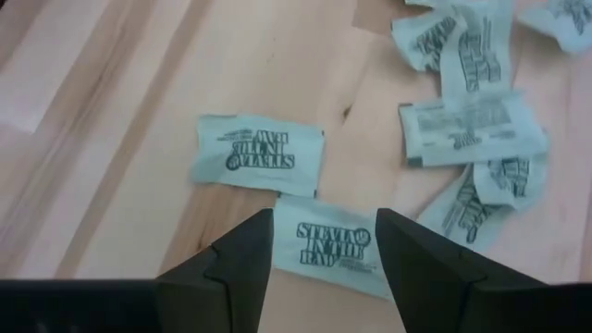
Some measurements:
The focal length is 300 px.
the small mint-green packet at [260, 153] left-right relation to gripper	left
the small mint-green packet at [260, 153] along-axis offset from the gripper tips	3.9 cm
